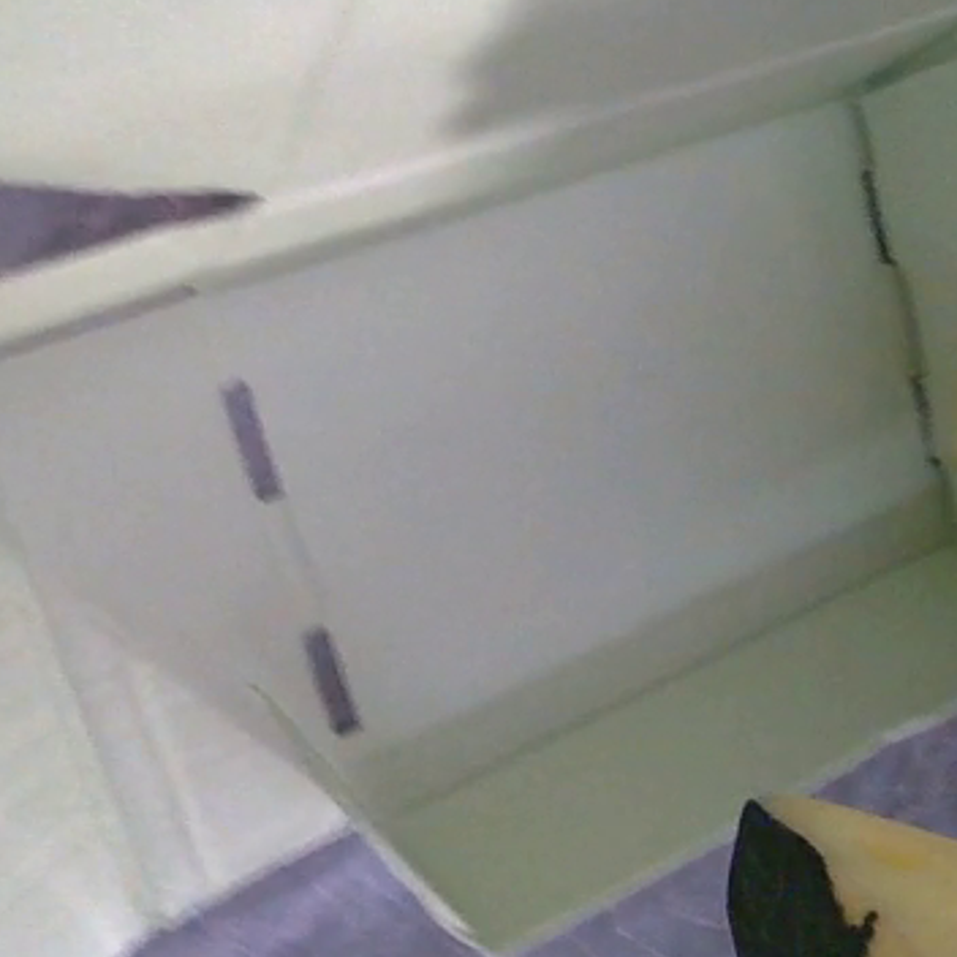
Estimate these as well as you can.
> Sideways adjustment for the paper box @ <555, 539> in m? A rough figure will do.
0.04 m to the right
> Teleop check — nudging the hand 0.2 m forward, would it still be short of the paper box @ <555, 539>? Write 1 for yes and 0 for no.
0
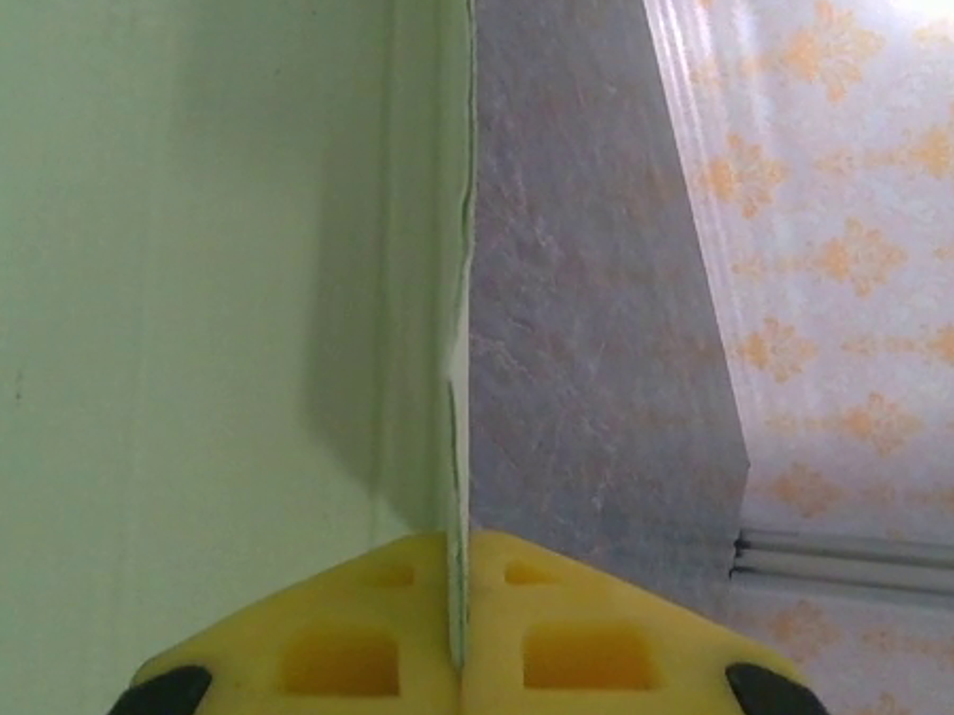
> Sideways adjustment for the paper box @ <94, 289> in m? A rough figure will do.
0.07 m to the left
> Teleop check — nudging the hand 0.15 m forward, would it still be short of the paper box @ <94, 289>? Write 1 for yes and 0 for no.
0
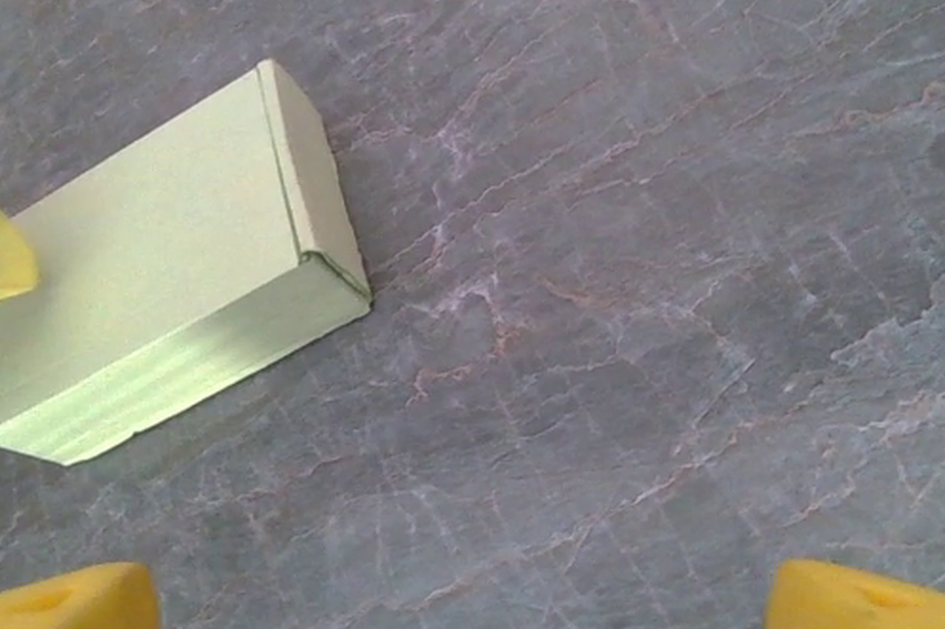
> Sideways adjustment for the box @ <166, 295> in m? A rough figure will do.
0.10 m to the left
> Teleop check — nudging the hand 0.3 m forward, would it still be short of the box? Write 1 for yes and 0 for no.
0
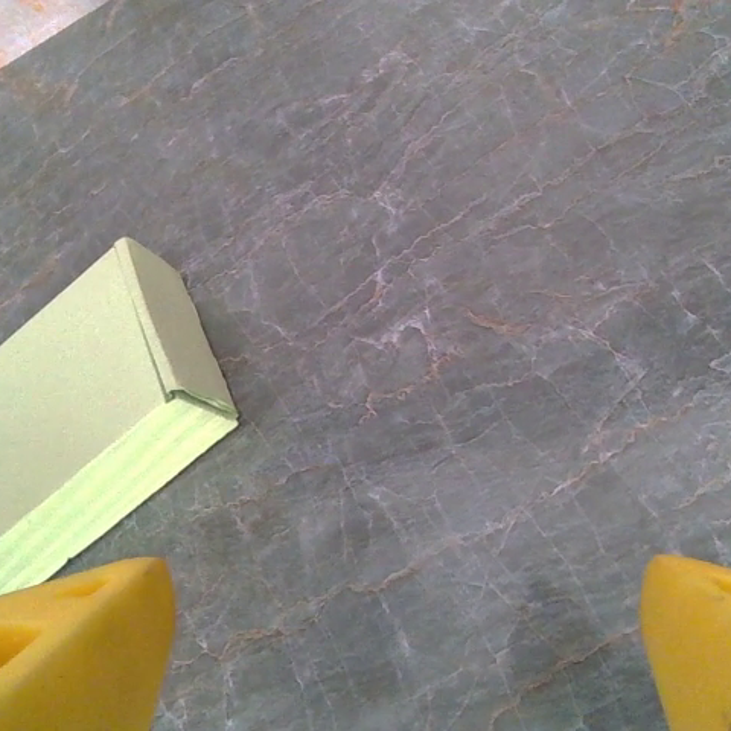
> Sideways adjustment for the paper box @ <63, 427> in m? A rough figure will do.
0.15 m to the left
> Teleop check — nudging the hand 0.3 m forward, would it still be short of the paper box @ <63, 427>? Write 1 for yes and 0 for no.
0
